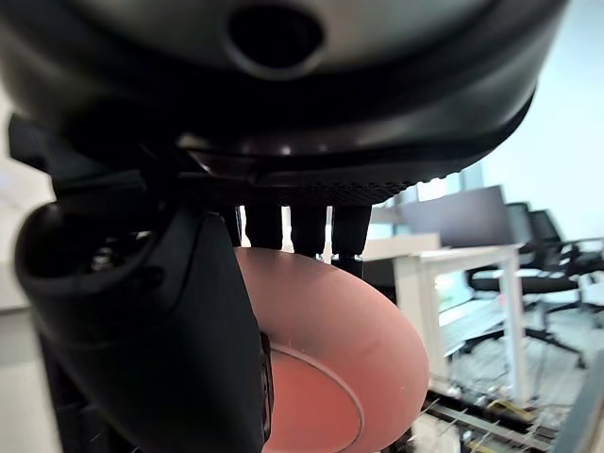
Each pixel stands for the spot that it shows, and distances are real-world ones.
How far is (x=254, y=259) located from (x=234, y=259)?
0.149 ft

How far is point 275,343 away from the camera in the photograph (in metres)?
0.104

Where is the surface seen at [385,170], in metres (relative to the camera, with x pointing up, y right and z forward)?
(0.015, 0.018, 0.061)

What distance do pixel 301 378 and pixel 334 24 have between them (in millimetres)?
114

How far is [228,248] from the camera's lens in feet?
0.219

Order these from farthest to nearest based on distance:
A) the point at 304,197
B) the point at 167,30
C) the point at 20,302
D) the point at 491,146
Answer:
the point at 20,302
the point at 304,197
the point at 491,146
the point at 167,30

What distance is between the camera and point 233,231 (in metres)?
0.115

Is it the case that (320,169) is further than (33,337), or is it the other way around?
(33,337)

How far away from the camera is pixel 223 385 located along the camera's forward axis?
6.2 cm

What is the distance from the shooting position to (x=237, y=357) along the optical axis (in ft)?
0.217

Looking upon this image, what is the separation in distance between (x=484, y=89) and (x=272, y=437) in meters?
0.165

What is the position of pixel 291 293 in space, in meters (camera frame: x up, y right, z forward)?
(-0.021, -0.004, 0.108)

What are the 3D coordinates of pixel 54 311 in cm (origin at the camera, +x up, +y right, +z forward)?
(-1.2, -3.9, 4.5)

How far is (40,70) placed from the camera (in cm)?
3.8

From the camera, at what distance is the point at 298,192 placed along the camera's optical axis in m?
0.075

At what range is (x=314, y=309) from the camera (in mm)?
107

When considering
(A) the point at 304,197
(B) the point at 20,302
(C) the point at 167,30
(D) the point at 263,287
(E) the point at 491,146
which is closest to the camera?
(C) the point at 167,30

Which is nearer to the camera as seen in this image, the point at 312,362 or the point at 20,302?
the point at 312,362

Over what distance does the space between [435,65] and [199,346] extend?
64 millimetres

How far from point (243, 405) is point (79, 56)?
0.243ft

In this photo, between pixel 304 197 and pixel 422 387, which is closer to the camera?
pixel 304 197

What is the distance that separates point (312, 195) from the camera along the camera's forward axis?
0.078 m

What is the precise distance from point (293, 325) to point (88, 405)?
1.033ft
